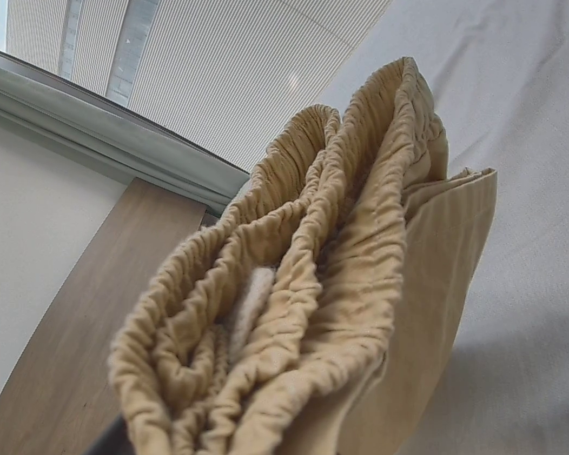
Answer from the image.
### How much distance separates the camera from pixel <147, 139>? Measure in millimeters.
1066 mm

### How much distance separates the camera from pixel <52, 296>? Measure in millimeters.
762 mm

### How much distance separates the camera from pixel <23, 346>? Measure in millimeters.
614 mm

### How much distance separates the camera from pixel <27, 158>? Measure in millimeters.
967 mm

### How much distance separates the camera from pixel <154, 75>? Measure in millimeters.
996 mm

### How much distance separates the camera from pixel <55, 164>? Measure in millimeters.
1052 mm

